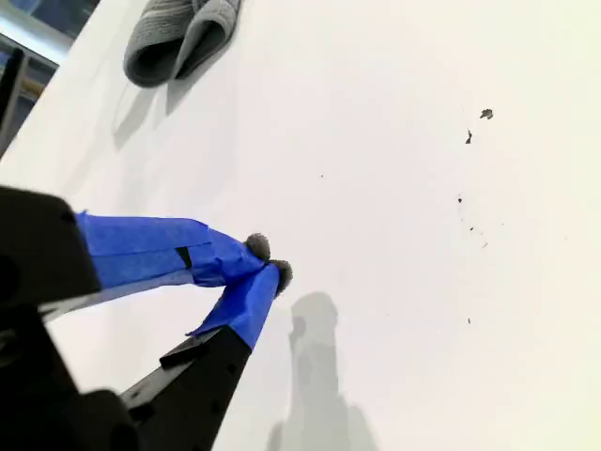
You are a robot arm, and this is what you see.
<question>What is the distance between the camera and the towel at (177, 34)?</question>
<answer>26.8 cm</answer>
<question>40 cm: is the point at (177, 308) farther than that from the camera?</question>
<answer>no</answer>
<question>What's the distance from my viewpoint to the point at (465, 325)?</question>
<answer>11.1 cm</answer>
